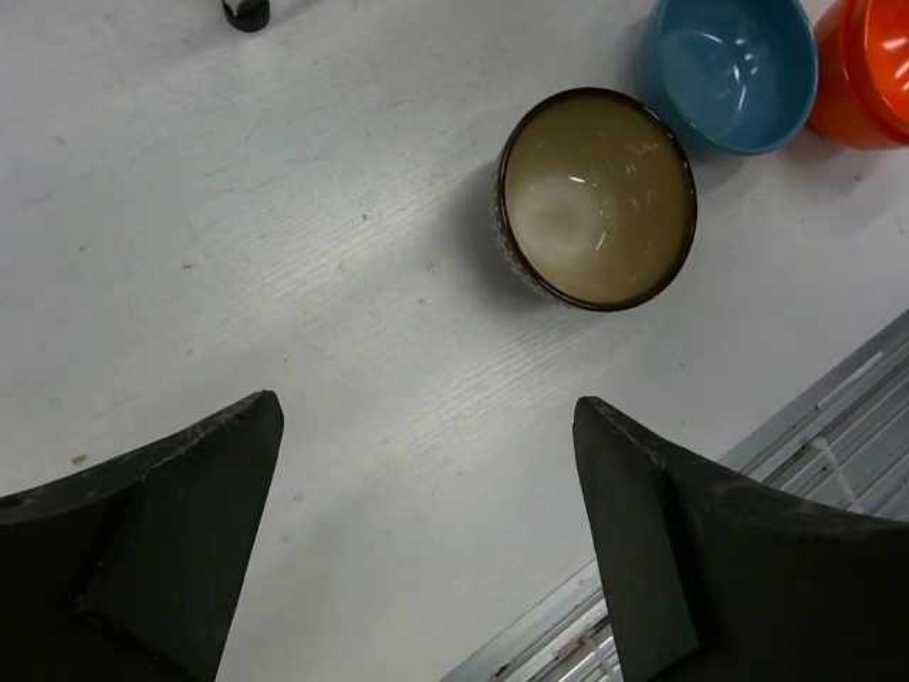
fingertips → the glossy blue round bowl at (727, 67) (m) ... 0.351
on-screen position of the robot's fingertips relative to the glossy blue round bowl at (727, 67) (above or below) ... below
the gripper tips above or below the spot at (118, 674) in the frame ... above
